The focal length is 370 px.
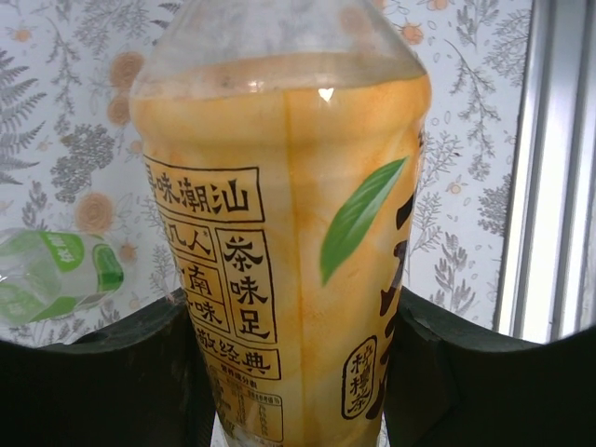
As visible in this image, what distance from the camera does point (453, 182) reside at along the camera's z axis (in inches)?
12.47

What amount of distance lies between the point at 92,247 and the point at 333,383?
0.934 feet

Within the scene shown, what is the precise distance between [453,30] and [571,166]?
0.513 feet

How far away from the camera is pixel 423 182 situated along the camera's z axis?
32.0 centimetres

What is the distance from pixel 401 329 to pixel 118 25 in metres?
0.416

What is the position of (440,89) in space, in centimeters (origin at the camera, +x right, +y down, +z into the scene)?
(13.0, -12.0, 32.4)

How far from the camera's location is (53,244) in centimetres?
26.3

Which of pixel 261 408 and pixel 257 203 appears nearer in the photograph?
pixel 257 203

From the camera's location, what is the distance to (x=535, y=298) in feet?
0.991

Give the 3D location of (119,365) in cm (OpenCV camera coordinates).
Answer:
(-2.9, 2.4, 6.0)

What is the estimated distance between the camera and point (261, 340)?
0.074 m

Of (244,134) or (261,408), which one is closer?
(244,134)

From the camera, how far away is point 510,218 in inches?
12.16

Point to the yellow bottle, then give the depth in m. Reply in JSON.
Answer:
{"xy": [289, 234], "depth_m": 0.065}

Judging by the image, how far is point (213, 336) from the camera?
8.1 centimetres

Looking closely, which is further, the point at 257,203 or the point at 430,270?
the point at 430,270

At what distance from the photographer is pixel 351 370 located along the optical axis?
0.265 feet

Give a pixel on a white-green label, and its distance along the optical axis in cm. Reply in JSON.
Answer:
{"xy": [56, 275], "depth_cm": 25.3}
